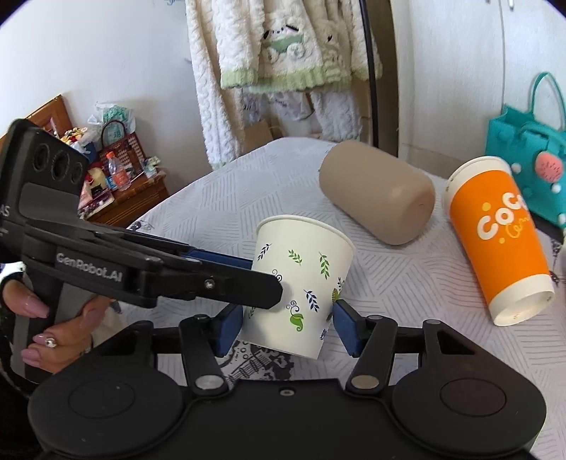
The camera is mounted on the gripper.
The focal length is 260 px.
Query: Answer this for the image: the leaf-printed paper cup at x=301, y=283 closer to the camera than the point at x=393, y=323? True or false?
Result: False
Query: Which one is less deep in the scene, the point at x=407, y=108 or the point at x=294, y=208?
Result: The point at x=294, y=208
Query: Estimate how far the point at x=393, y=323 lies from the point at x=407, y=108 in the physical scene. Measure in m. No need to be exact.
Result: Roughly 0.88 m
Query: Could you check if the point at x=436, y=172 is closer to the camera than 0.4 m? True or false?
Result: False
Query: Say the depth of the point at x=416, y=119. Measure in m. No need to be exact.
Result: Roughly 0.72 m
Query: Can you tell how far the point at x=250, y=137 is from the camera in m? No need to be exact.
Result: Roughly 1.33 m
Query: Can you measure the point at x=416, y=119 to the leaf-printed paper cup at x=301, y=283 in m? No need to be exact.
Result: Roughly 0.85 m
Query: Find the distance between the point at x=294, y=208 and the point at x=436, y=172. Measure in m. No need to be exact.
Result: Roughly 0.73 m
